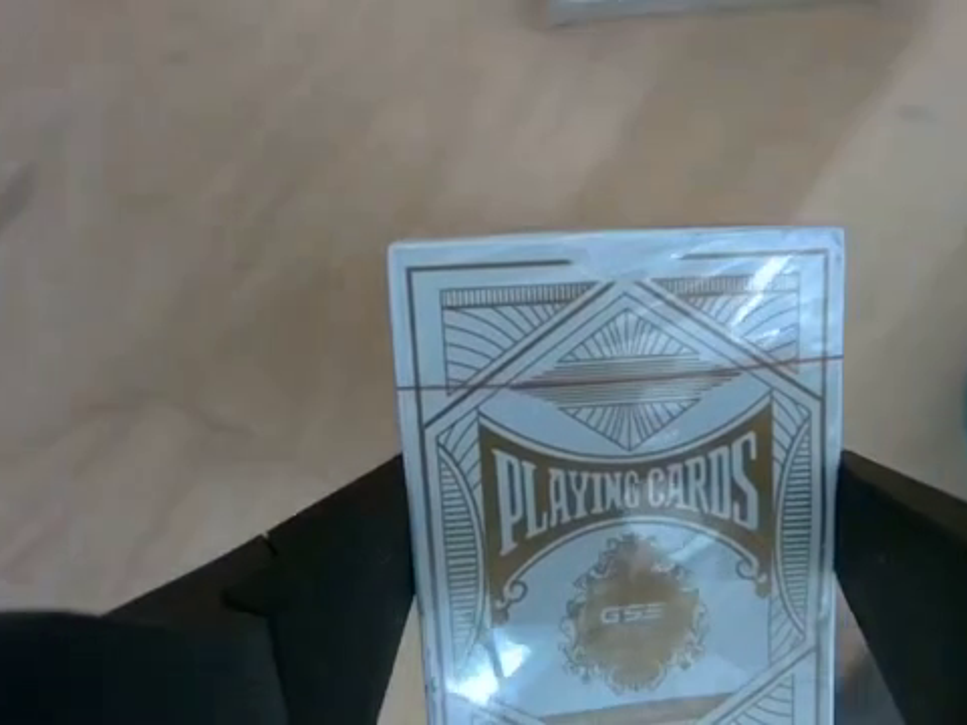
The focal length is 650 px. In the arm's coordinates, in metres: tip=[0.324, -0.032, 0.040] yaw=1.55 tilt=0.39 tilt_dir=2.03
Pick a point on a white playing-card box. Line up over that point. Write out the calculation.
White playing-card box: at (619, 484)
Spot straight below the gripper: (620, 477)
Gap right in the picture ≈ -0.006 m
Gap up in the picture ≈ 0.005 m
Picture right, in the arm's axes = (cos(yaw), sin(yaw)) = (cos(1.55), sin(1.55)) = (0.021, 1.000)
Picture up, in the arm's axes = (-sin(yaw), cos(yaw)) = (-1.000, 0.021)
Move = gap right × picture right + gap up × picture up = -0.006 × (0.021, 1.000) + 0.005 × (-1.000, 0.021) = (-0.005, -0.006) m
Target = tip + move = (0.324, -0.032) + (-0.005, -0.006) = (0.319, -0.038) m
Length of the move = √((-0.005)² + (-0.006)²) = 0.008 m
Lined up before moving (within 0.02 m)? 0.008 < 0.02, so yes
